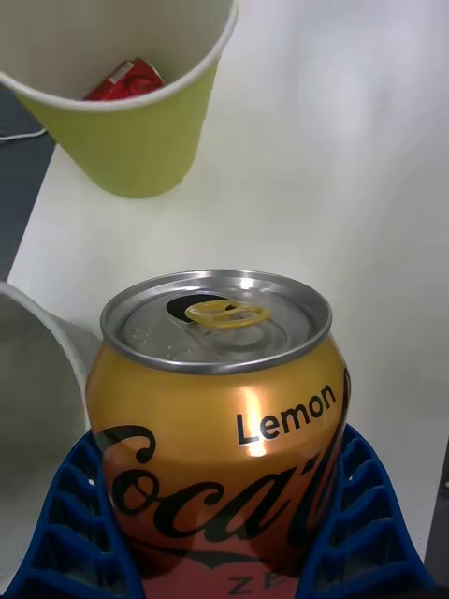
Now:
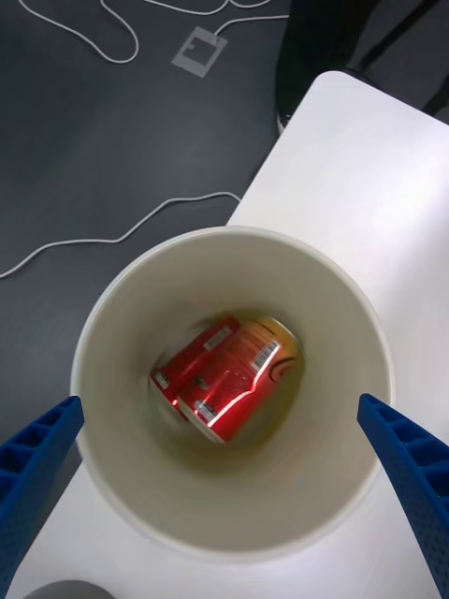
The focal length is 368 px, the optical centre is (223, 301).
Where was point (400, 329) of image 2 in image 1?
[298, 72]
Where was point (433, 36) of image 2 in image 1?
out of view
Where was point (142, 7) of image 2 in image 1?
out of view
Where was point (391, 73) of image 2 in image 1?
out of view
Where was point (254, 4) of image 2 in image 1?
out of view
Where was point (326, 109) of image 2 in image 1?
out of view
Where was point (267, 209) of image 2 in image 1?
out of view
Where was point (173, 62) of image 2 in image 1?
out of view
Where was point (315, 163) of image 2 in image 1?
out of view
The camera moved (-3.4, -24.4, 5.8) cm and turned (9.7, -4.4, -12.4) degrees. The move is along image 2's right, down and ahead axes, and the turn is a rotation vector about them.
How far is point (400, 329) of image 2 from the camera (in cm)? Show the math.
Same point in image 1: (298, 72)
Lens distortion: small
Corrected for the turn = (298, 72) rotated by (-9.7, 4.4, 12.4) degrees = (359, 169)
Disparity in y = 169 − 329 = -160 px
Pixels from centre = 169 − 301 = -132 px
Depth = (focal length × move down − pixels from centre × move ahead) ÷ disparity = (368 × (-24.4) − (-132) × 5.8) ÷ (-160) = (-8979.2 − (-765.6)) ÷ (-160) = -8213.6 ÷ (-160) = 51.3 cm
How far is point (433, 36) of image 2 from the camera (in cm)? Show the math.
Same point in image 1: out of view, so can't triangulate
Estimated depth ≈ 172.0 cm
